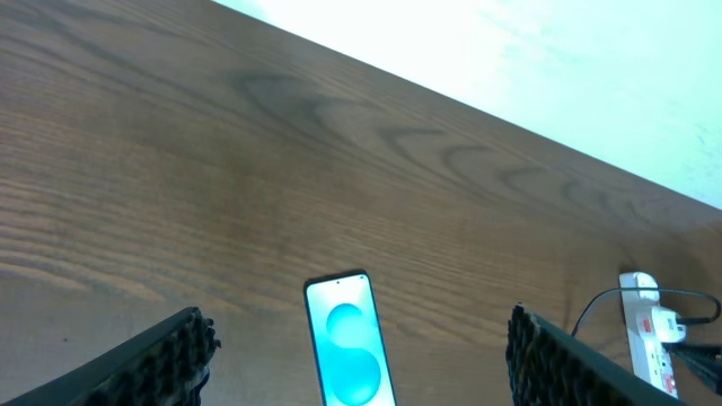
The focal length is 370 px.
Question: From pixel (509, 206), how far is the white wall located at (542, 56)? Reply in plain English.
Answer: I get 209 mm.

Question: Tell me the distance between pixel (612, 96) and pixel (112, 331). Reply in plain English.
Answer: Approximately 664 mm.

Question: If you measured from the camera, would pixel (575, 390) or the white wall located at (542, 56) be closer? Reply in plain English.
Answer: pixel (575, 390)

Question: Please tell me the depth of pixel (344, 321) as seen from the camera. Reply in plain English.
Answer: That's 386 mm.

